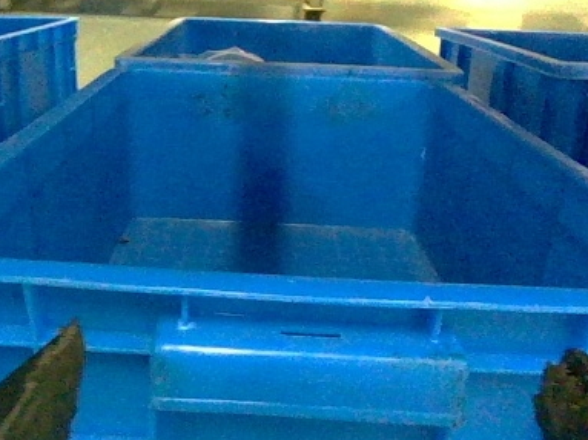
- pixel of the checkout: no checkout in this image
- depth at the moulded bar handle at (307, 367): 0.199 m
